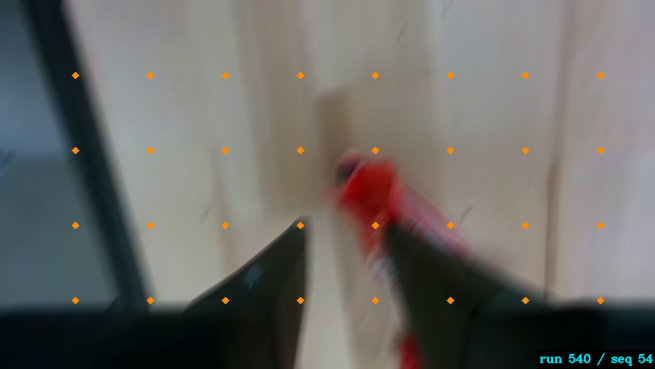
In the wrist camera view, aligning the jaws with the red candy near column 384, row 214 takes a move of 1 centimetre right and 0 centimetres up.
